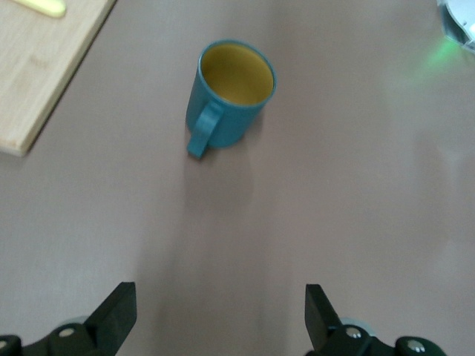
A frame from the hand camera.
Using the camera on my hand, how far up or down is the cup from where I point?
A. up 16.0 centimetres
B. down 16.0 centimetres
A
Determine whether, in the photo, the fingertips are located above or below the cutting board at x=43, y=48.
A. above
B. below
B
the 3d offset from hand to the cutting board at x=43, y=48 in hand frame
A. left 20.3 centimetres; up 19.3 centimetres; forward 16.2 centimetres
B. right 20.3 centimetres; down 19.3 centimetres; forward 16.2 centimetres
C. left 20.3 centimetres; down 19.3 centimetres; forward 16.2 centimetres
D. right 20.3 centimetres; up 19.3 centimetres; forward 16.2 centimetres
A
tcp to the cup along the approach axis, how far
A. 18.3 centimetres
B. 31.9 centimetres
A
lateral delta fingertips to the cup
Right 0.4 centimetres.
